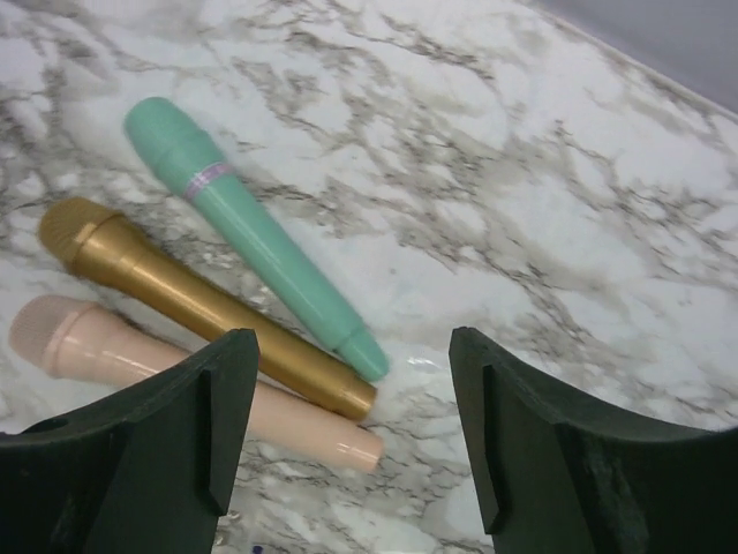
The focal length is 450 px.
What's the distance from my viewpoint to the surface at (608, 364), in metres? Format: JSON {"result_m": 0.336}
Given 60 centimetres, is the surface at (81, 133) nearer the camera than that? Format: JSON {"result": true}
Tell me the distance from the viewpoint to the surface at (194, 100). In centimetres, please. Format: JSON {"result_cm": 33.1}
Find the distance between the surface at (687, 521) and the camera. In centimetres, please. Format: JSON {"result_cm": 4.4}
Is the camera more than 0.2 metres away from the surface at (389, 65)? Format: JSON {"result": true}
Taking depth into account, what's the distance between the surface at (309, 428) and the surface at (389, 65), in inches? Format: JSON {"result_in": 10.8}
